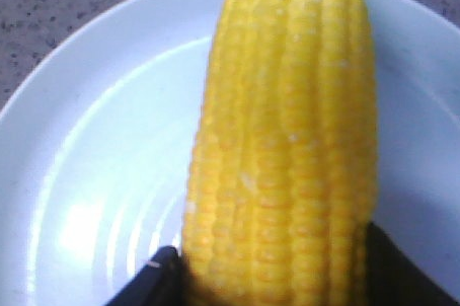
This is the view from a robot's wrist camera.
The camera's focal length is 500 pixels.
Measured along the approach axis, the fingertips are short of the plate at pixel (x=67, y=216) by 4.7 cm.
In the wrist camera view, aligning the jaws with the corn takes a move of 0.1 cm to the right and 2.6 cm up.
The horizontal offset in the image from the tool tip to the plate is 6.9 cm to the left.
